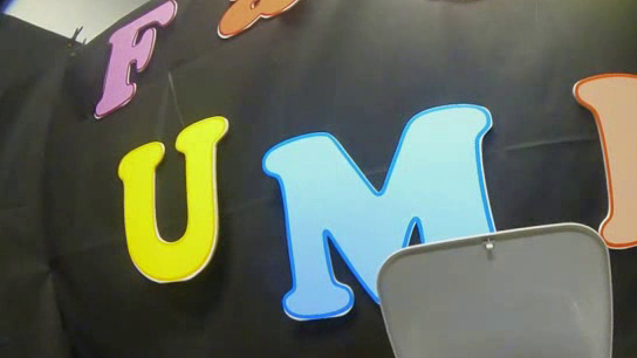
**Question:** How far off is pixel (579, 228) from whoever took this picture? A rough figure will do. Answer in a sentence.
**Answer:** Relative to the camera, pixel (579, 228) sits at a depth of 0.23 m.

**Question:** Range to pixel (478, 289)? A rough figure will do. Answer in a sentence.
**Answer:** Seen from the camera, pixel (478, 289) lies at a depth of 0.26 m.

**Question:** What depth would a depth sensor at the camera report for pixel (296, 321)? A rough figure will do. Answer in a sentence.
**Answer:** The camera is separated from pixel (296, 321) by 0.57 m.

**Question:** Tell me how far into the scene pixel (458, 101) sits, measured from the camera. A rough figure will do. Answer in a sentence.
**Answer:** The distance from the camera to pixel (458, 101) comes out to 0.52 m.

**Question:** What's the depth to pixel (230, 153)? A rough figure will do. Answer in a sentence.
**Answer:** Looking through the camera, pixel (230, 153) is about 0.66 m away.

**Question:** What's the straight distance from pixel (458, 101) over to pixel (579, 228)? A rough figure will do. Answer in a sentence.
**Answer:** Pixel (458, 101) and pixel (579, 228) sit about 0.34 m from each other.

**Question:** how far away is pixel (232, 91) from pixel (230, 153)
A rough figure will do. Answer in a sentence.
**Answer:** A string stretched from pixel (230, 153) to pixel (232, 91) would measure 0.14 m.

